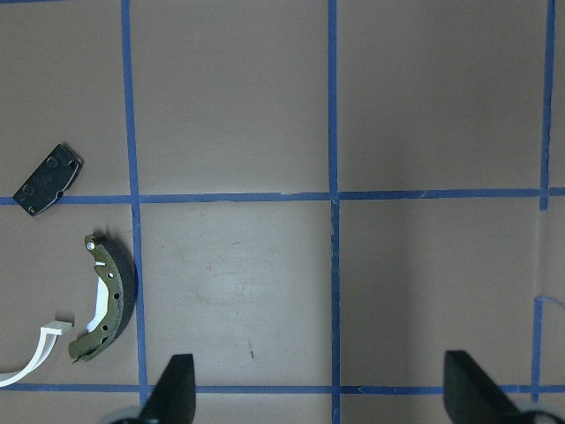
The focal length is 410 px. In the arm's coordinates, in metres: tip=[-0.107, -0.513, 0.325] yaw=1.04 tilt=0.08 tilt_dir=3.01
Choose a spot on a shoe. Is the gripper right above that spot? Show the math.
Shoe: pixel (111, 296)
Spot straight below the gripper: (306, 250)
Error right in the picture ≈ -0.229 m
Error up in the picture ≈ -0.048 m
Picture right, in the arm's axes = (cos(yaw), sin(yaw)) = (cos(1.04), sin(1.04)) = (0.506, 0.862)
Picture up, in the arm's axes = (-sin(yaw), cos(yaw)) = (-0.862, 0.506)
Move = error right × picture right + error up × picture up = -0.229 × (0.506, 0.862) + (-0.048) × (-0.862, 0.506) = (-0.074, -0.222) m
Goal = tip + move = (-0.107, -0.513) + (-0.074, -0.222) = (-0.181, -0.735) m
Length of the move = √((-0.074)² + (-0.222)²) = 0.234 m
Lined up (within 0.02 m)? 0.234 ≥ 0.02, so no
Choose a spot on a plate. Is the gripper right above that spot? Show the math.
Plate: pixel (49, 180)
Spot straight below the gripper: (306, 250)
Error right in the picture ≈ -0.301 m
Error up in the picture ≈ 0.090 m
Picture right, in the arm's axes = (cos(yaw), sin(yaw)) = (cos(1.04), sin(1.04)) = (0.506, 0.862)
Picture up, in the arm's axes = (-sin(yaw), cos(yaw)) = (-0.862, 0.506)
Move = error right × picture right + error up × picture up = -0.301 × (0.506, 0.862) + 0.090 × (-0.862, 0.506) = (-0.230, -0.214) m
Goal = tip + move = (-0.107, -0.513) + (-0.230, -0.214) = (-0.337, -0.727) m
Length of the move = √((-0.230)² + (-0.214)²) = 0.314 m
Lined up (within 0.02 m)? 0.314 ≥ 0.02, so no
